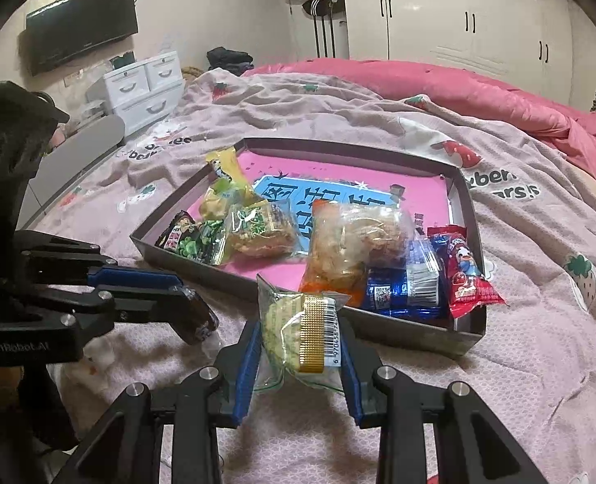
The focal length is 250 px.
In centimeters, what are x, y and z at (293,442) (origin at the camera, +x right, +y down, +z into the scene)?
(-0.3, 11.3, 11.0)

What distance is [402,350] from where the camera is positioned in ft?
0.48

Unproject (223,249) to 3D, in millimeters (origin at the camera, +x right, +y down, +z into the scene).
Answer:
(-61, 6, 203)

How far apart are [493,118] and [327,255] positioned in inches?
27.93

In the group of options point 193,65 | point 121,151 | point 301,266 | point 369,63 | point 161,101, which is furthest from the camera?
point 193,65

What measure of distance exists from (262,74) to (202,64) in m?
1.71

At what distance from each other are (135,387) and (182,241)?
0.16 m

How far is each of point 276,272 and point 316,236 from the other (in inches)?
1.72

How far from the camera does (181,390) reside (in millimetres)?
64

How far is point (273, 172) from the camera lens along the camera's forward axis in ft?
1.05

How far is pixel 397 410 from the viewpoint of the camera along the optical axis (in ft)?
0.19

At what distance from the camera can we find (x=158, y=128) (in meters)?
0.54

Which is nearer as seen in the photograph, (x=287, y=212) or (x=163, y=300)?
(x=163, y=300)

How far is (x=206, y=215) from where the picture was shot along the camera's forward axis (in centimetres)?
22.9

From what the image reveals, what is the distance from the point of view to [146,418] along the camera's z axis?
2.05 inches

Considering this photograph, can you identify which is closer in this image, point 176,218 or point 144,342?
point 144,342

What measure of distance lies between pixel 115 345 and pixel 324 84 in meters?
0.66

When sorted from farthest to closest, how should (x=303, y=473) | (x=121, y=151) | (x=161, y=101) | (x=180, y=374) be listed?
(x=161, y=101) → (x=121, y=151) → (x=180, y=374) → (x=303, y=473)

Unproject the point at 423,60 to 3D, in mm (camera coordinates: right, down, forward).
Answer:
(1184, -1769, 1716)

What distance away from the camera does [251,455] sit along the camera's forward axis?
0.10 m

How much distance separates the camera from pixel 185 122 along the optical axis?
1.821 ft

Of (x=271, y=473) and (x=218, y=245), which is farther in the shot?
(x=218, y=245)

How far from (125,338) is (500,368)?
0.29 metres
